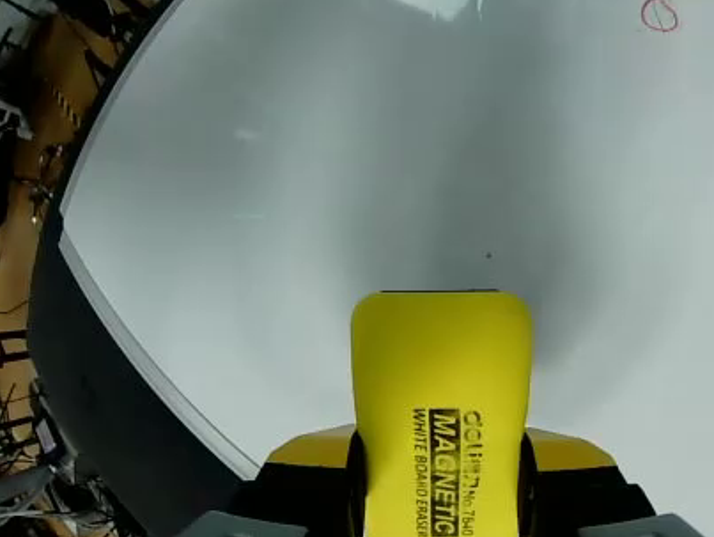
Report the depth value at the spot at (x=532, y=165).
It's 14.3 centimeters away.
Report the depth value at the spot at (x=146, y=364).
It's 21.0 centimeters away.
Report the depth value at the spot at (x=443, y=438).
It's 8.6 centimeters away.
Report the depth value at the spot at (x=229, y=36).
It's 19.9 centimeters away.
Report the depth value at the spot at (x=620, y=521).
It's 4.6 centimeters away.
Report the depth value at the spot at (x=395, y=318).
It's 9.4 centimeters away.
